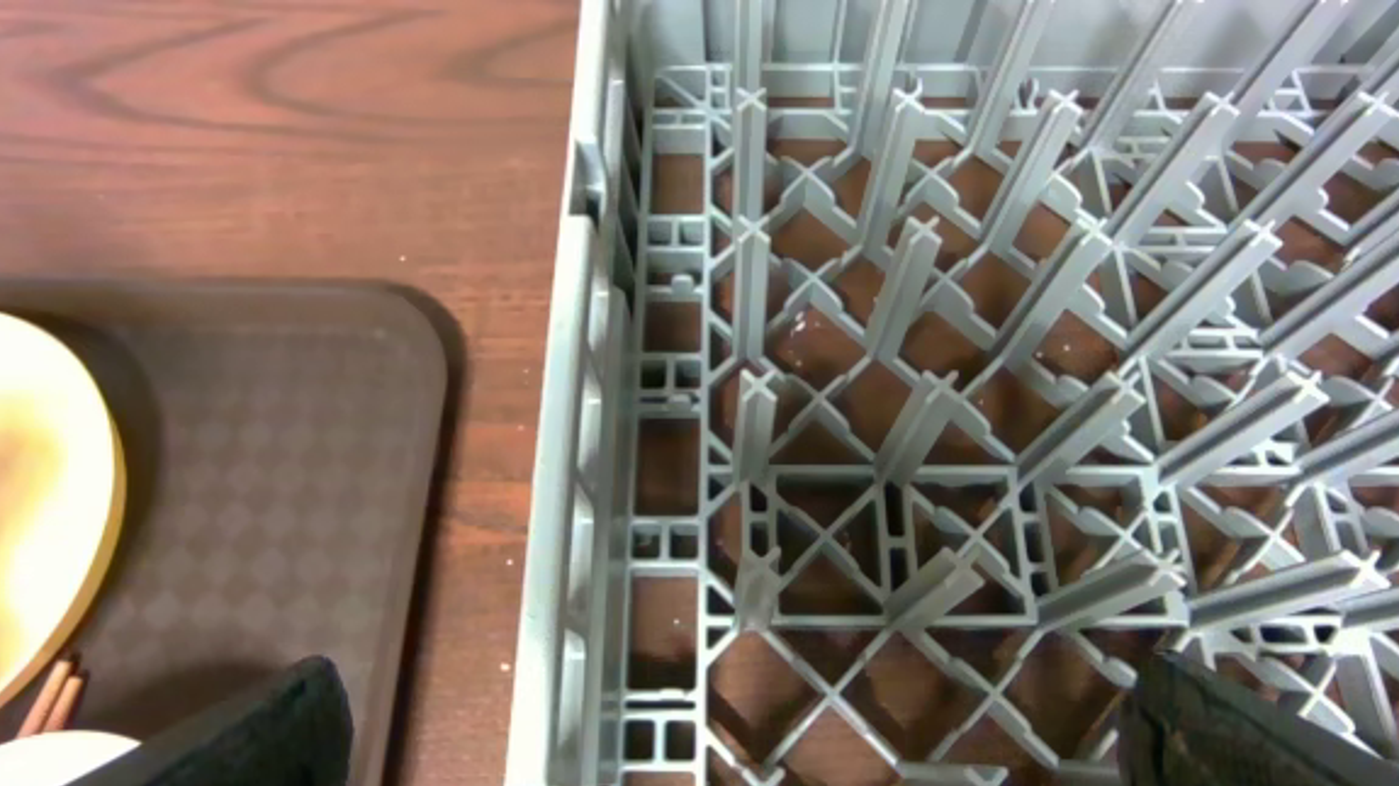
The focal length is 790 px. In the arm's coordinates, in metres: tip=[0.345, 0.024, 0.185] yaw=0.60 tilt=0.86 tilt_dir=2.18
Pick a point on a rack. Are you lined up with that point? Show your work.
Rack: pixel (974, 487)
Where the gripper would land if lowered straight down: (730, 768)
Gap right in the image: about 0.091 m
Gap up in the image: about 0.098 m
Image right, in the arm's axes = (cos(yaw), sin(yaw)) = (cos(0.60), sin(0.60)) = (0.825, 0.565)
Image up, in the arm's axes = (-sin(yaw), cos(yaw)) = (-0.565, 0.825)
Move = gap right * image right + gap up * image up = 0.091 * (0.825, 0.565) + 0.098 * (-0.565, 0.825) = (0.020, 0.132) m
Target = tip + move = (0.345, 0.024) + (0.020, 0.132) = (0.365, 0.156) m
Length of the move = sqrt(0.020^2 + 0.132^2) = 0.134 m
Lined up (within 0.02 m)? 0.134 >= 0.02, so no
